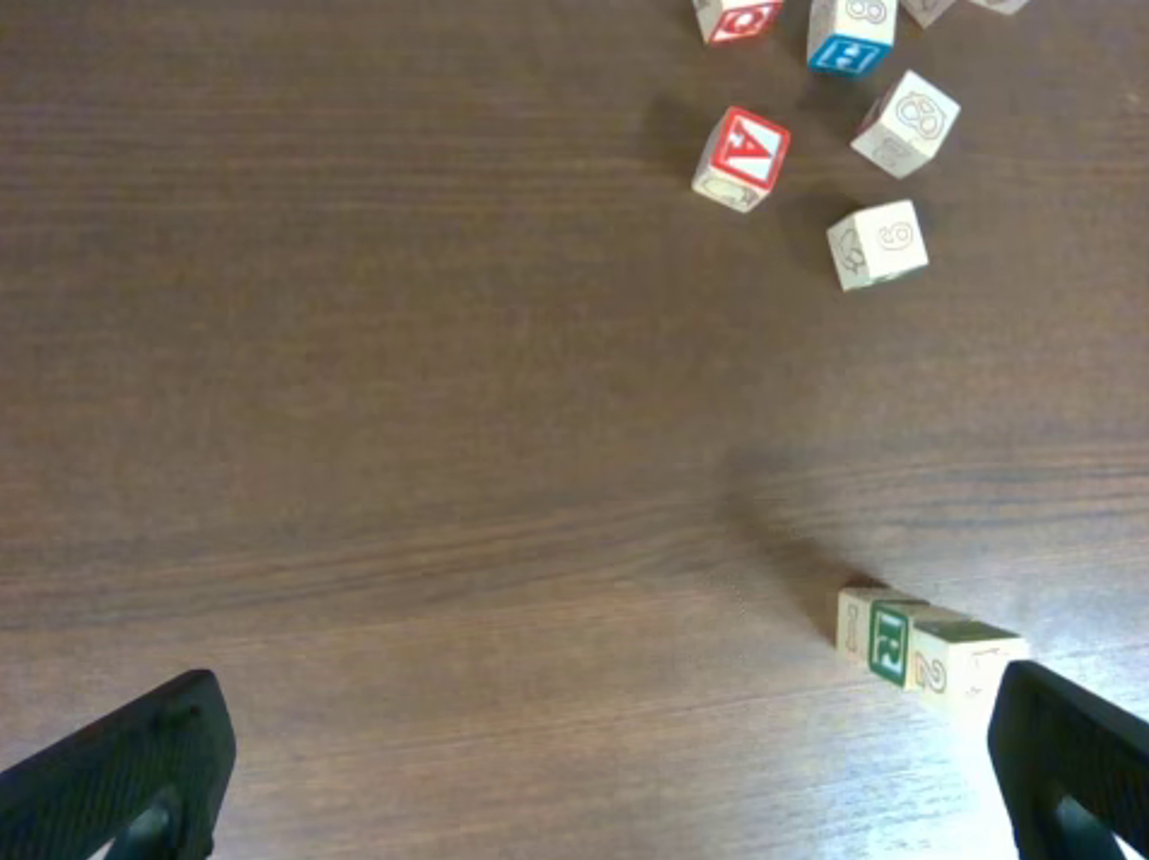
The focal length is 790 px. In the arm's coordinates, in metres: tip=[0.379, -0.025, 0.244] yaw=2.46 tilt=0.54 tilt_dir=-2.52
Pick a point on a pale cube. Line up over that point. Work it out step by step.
Pale cube: pixel (873, 239)
Spot straight below the gripper: (525, 545)
Error right in the image: about 0.151 m
Error up in the image: about 0.136 m
Image right, in the arm's axes = (cos(yaw), sin(yaw)) = (cos(2.46), sin(2.46)) = (-0.777, 0.630)
Image up, in the arm's axes = (-sin(yaw), cos(yaw)) = (-0.630, -0.777)
Move = error right * image right + error up * image up = 0.151 * (-0.777, 0.630) + 0.136 * (-0.630, -0.777) = (-0.203, -0.011) m
New position = tip + move = (0.379, -0.025) + (-0.203, -0.011) = (0.176, -0.036) m
Distance to move = sqrt((-0.203)^2 + (-0.011)^2) = 0.203 m
Lined up before the move (within 0.02 m)? 0.203 >= 0.02, so no
